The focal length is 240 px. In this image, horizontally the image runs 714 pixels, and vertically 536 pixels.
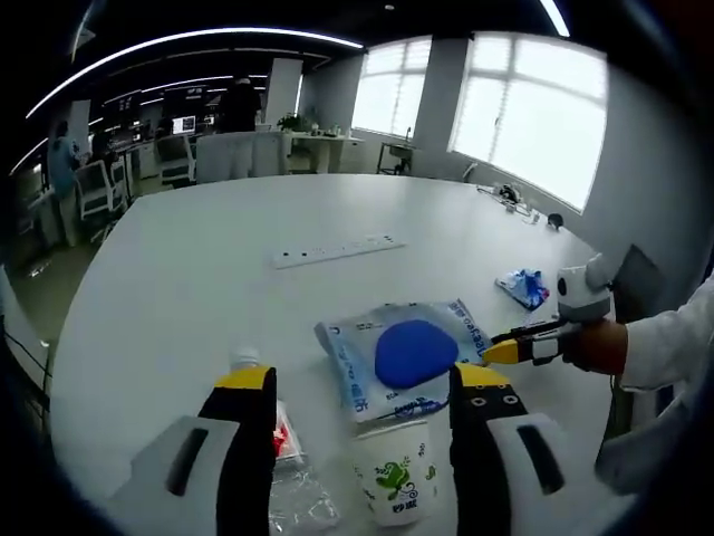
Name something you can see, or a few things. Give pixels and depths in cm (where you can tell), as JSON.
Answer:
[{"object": "blue disc", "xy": [407, 353], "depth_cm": 24.0}, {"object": "printed paper cup", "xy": [398, 471]}, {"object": "small blue-and-white wrapper", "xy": [526, 289], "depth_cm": 38.2}, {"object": "large white table", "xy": [167, 290], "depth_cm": 27.2}, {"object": "white power strip", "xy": [335, 250], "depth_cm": 44.4}, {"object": "clear plastic bottle", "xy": [279, 463]}]

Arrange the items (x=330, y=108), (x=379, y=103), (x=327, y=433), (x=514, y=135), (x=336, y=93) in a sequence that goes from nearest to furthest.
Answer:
1. (x=327, y=433)
2. (x=514, y=135)
3. (x=379, y=103)
4. (x=336, y=93)
5. (x=330, y=108)

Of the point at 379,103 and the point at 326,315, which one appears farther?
the point at 379,103

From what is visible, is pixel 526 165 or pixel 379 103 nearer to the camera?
pixel 526 165

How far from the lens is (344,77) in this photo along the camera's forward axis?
3.868 meters

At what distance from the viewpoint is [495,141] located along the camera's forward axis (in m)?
2.018

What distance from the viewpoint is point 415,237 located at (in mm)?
557

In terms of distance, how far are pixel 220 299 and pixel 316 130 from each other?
10.594 ft

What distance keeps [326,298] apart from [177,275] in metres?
0.262

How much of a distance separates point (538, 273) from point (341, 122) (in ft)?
16.193

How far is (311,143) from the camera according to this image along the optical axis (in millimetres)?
3835

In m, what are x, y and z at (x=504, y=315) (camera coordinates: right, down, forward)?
(0.254, 0.090, 0.361)

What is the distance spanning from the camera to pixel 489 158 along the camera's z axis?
2164mm

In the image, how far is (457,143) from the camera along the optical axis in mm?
2448

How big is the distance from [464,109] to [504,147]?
0.727 m

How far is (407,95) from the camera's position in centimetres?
284.0

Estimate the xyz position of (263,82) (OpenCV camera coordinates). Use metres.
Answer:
(-2.362, -4.338, 3.937)

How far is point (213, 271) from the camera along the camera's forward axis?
332mm
